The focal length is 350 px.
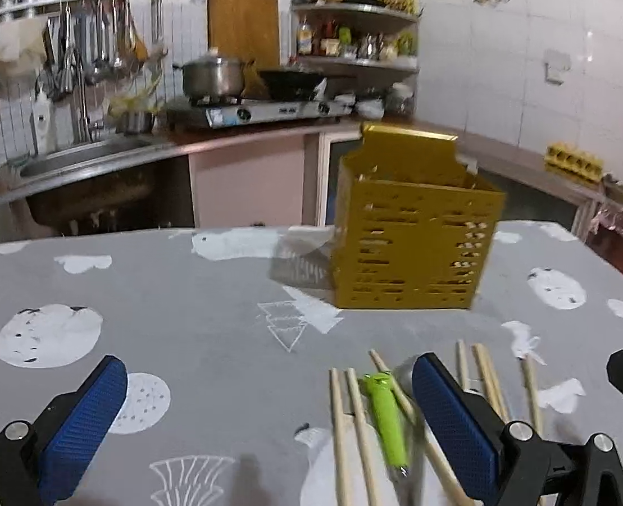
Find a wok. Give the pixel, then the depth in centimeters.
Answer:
(290,81), 138.7 centimeters

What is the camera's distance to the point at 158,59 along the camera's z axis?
1.21 meters

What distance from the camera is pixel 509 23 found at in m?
1.31

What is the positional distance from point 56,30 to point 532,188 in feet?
6.35

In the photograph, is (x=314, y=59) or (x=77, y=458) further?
(x=314, y=59)

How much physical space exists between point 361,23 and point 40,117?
5.755ft

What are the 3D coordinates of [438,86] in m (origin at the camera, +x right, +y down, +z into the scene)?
(0.766, -0.962, 1.772)

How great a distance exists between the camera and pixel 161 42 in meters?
1.20

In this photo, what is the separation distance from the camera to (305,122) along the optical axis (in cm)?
135.0

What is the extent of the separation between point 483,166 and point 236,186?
3.180ft

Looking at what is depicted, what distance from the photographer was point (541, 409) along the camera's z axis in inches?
8.88

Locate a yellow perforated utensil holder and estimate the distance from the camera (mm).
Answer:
[416, 236], 303 mm

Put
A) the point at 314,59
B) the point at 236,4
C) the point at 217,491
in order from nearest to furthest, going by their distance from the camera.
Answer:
the point at 217,491, the point at 236,4, the point at 314,59

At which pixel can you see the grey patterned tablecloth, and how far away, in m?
[183, 309], 0.309 m

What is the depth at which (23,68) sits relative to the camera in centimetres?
77.6

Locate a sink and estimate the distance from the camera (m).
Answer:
(82, 168), 0.754 m

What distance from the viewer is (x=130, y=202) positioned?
98.0 cm

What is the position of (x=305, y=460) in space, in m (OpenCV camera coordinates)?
(0.000, 0.131, 0.193)

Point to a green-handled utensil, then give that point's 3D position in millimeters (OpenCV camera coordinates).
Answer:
(388, 421), at (56, 114, 215)

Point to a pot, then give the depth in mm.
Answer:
(211, 76), 1121 mm

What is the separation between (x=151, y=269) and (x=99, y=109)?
1188 millimetres

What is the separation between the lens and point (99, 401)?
0.259 feet

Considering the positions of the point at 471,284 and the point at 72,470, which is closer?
the point at 72,470
